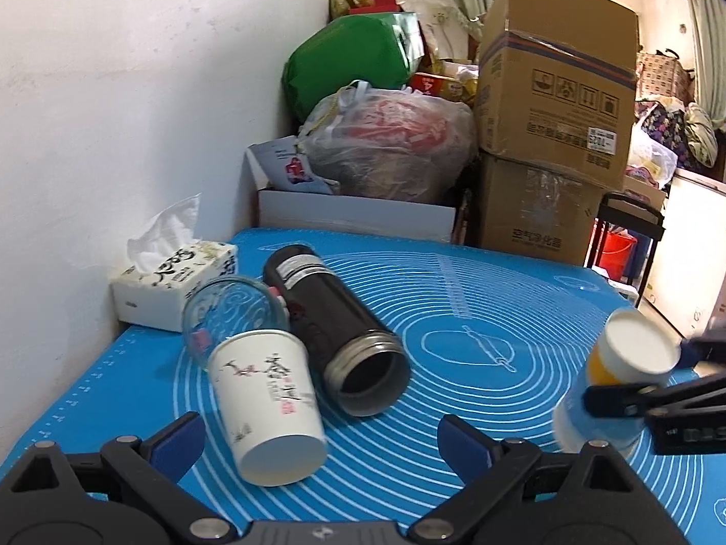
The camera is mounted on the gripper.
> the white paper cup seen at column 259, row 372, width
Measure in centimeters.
roughly 5.5 cm
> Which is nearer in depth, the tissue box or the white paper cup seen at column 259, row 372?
the white paper cup
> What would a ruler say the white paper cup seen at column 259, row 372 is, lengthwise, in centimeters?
roughly 9.6 cm
